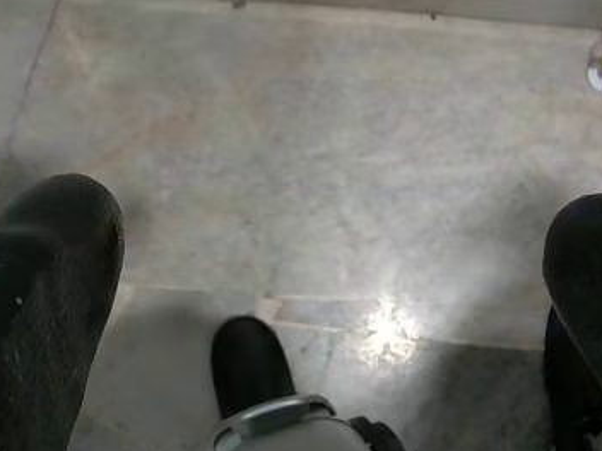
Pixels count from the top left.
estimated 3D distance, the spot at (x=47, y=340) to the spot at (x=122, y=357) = 0.60 meters
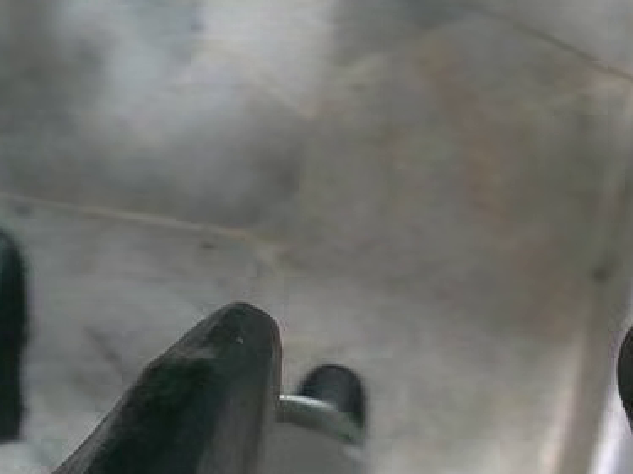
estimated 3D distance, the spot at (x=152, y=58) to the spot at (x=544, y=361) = 0.44 meters
